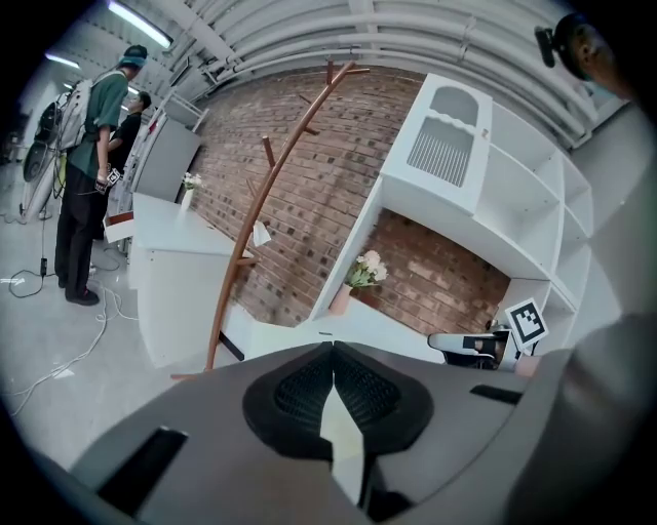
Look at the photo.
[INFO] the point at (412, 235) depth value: 68 cm.
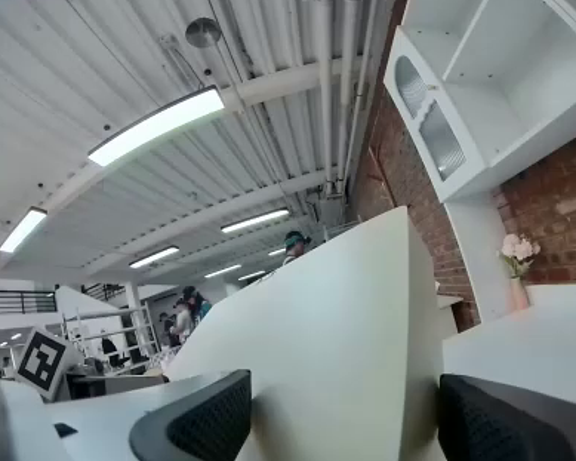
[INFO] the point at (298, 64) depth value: 180 cm.
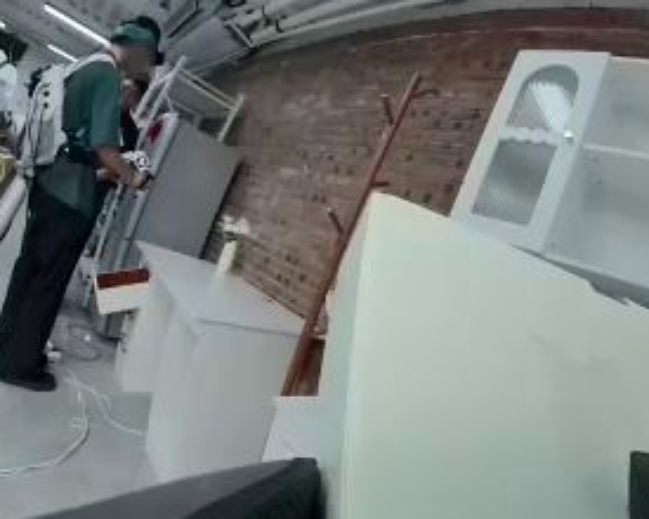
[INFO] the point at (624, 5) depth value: 99 cm.
